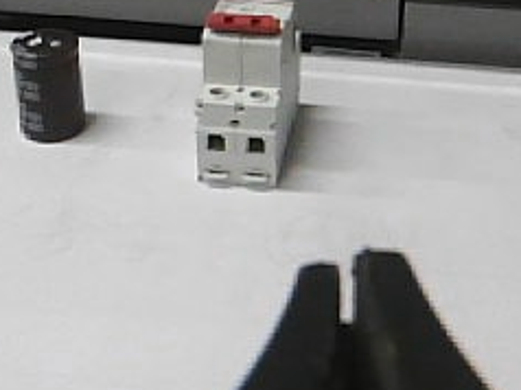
<question>Is the black cylinder too wide to be grasped by fingers that can open only to 2 inches? Answer in JSON.</question>
<answer>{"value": false}</answer>
<question>Against the white breaker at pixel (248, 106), is the black cylinder positioned right or left in this shot? Answer in JSON.</question>
<answer>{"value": "left"}</answer>
